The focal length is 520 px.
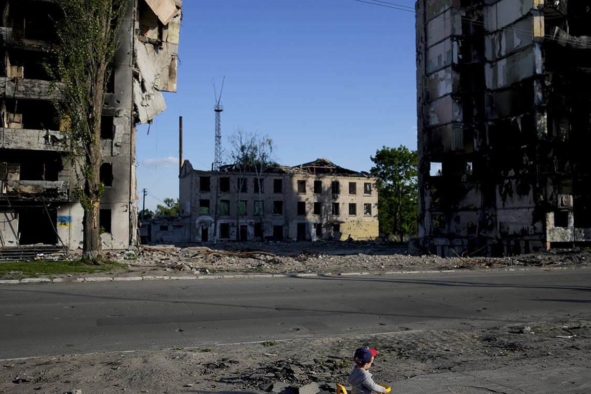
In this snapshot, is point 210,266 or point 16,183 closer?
point 210,266

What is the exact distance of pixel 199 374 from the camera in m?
6.49

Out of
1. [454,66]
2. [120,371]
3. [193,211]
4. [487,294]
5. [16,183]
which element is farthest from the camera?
[193,211]

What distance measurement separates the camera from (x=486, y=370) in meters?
6.68

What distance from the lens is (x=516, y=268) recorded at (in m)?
24.0

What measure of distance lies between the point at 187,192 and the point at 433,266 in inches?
1925

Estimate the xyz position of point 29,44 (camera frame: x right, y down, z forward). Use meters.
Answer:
(-16.39, -9.40, 32.53)

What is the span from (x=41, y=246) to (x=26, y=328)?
2353 cm

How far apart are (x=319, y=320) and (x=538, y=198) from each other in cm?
3378

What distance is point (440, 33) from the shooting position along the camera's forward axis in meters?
47.3

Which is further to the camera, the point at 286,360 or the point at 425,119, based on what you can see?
the point at 425,119

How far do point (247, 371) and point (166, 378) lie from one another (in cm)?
101

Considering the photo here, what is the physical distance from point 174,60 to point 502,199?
2838 centimetres

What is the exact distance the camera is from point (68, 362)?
6911mm

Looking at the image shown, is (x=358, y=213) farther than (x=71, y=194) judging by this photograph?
Yes

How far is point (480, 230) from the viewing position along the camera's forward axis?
43975 mm

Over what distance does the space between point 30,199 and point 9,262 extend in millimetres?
9571

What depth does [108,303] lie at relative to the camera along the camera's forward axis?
40.4 ft

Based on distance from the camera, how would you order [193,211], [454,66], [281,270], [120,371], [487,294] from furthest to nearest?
[193,211] → [454,66] → [281,270] → [487,294] → [120,371]

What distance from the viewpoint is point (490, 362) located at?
7.12 meters

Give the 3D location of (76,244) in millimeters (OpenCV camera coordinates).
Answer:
(-13747, 2965, 32986)

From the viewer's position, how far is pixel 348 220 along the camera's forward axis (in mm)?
72785

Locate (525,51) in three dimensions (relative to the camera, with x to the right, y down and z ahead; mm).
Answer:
(18368, -11605, 41723)
